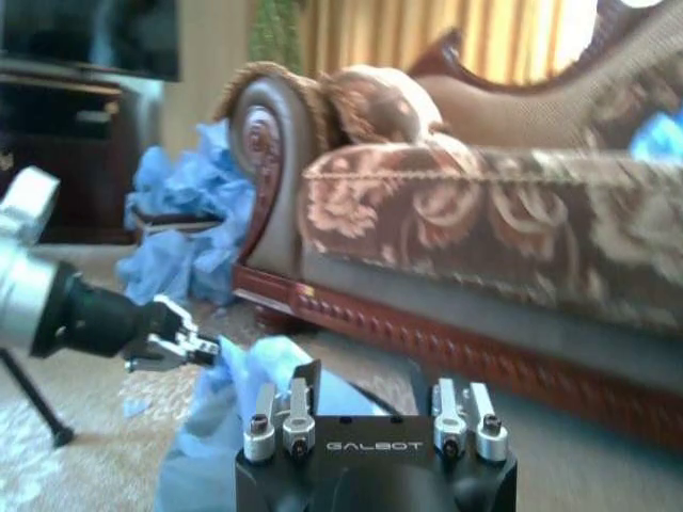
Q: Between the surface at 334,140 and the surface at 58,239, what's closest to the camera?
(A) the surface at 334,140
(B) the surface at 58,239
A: (A)
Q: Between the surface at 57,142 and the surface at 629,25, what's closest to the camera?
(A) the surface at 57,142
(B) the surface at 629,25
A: (B)
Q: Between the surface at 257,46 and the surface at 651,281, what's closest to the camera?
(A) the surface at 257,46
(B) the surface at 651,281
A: (B)
